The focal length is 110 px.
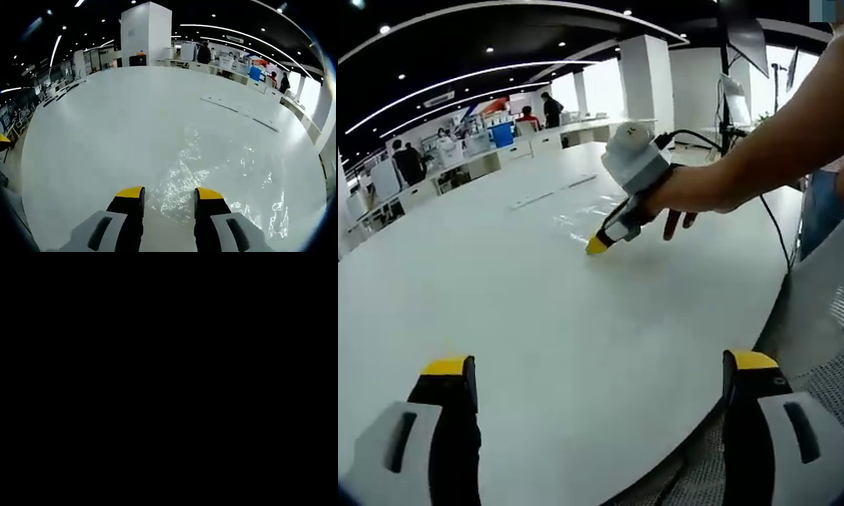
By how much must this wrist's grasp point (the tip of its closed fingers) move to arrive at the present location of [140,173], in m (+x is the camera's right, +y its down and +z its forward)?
(-0.048, -0.003, 0.013)

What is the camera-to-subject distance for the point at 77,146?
0.167 metres

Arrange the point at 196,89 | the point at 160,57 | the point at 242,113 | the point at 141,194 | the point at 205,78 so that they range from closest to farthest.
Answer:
the point at 141,194 → the point at 242,113 → the point at 196,89 → the point at 205,78 → the point at 160,57

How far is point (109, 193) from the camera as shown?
0.114 meters

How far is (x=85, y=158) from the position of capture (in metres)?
0.150

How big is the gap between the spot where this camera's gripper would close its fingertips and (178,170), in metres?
0.021

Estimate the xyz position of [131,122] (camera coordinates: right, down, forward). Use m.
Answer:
(-0.079, -0.028, 0.229)

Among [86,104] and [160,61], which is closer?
[86,104]

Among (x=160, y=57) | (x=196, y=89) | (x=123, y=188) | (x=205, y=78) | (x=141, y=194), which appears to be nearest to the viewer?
(x=141, y=194)

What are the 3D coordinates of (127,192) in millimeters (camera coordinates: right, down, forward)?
(-39, 54, 91)

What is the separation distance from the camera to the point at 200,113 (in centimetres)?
26.3

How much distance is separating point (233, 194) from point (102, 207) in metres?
0.171

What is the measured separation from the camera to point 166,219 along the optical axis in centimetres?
9.7

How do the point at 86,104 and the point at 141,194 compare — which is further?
the point at 86,104

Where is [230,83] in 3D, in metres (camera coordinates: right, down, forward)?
(0.419, -0.347, 0.603)

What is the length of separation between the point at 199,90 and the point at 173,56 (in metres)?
2.140

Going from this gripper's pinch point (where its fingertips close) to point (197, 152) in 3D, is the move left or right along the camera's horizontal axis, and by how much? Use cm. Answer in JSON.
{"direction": "right", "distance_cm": 3.5}

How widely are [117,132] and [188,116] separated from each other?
0.512 ft

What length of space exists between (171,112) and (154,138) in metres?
0.095

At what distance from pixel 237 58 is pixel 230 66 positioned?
4.652 meters

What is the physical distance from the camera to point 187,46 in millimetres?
1642

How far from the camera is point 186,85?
43.7 centimetres

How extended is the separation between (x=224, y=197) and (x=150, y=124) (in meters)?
0.186

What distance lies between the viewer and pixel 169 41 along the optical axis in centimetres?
214.5

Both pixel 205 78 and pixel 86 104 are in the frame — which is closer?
pixel 86 104

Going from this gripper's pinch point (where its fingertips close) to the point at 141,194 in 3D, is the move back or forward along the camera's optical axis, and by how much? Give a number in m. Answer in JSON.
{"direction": "back", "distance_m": 0.034}

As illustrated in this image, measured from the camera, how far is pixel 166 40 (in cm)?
206.8
